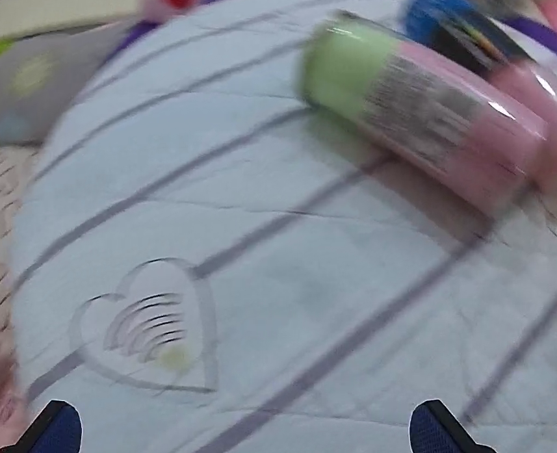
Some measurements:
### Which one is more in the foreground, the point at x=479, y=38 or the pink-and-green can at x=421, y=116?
the pink-and-green can

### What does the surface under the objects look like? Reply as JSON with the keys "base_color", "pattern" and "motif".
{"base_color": "white", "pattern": "grey stripes", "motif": "heart outline with curved lines inside"}

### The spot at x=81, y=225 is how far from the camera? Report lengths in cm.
19.6 cm

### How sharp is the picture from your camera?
Quite blurry, with soft detail

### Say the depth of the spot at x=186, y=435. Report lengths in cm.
14.0 cm

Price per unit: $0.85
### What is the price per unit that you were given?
The price per unit is $0.85.

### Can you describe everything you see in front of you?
I'm looking down at a pale, striped surface that looks like fabric, with a heart design near the lower left. A pink and green cylinder with a printed label lies on its side at the upper right, next to some blue, black and pink items that are partly cut off. Two dark tips, probably my gripper's, poke in at the bottom edge.

